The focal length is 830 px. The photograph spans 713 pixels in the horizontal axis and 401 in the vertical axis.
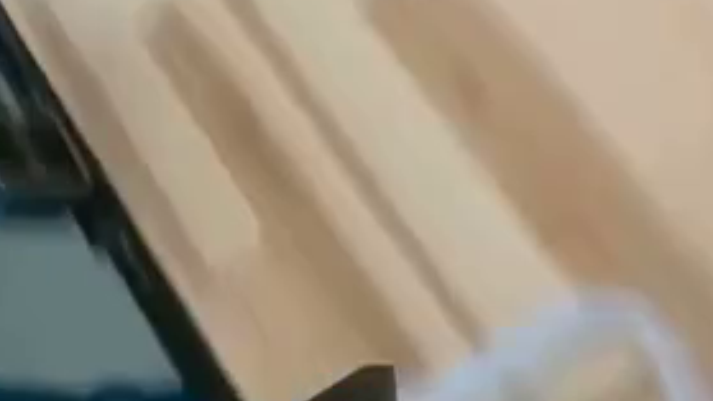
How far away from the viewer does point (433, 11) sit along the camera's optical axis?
311 mm

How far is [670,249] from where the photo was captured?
25.4 cm

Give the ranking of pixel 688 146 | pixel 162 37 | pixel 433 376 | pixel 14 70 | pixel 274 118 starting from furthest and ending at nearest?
pixel 14 70, pixel 162 37, pixel 274 118, pixel 433 376, pixel 688 146

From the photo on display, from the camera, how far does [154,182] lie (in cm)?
38.8

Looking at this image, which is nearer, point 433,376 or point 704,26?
point 704,26

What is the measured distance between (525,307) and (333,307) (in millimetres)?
82

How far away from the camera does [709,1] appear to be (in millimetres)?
253

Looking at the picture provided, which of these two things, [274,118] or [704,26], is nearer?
[704,26]

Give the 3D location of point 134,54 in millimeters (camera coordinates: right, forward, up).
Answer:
(-97, 401, 65)

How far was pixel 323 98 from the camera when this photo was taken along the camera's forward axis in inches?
13.32

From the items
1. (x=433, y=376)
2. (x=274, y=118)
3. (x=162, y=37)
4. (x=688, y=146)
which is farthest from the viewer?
(x=162, y=37)

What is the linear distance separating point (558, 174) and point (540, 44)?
0.046 m

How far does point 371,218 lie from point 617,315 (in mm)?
103

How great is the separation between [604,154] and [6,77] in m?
0.308

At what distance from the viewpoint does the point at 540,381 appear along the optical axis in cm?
27.6

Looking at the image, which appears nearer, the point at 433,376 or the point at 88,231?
the point at 433,376

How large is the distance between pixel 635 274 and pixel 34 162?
25.8 centimetres

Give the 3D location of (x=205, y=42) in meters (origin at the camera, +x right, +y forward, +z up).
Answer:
(-0.062, 0.376, 0.067)

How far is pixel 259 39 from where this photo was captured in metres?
0.359

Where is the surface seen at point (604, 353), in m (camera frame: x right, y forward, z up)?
(0.083, 0.264, -0.051)

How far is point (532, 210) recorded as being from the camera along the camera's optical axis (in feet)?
0.927

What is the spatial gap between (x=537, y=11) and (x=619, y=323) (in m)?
0.112

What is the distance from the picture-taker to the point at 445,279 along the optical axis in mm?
301
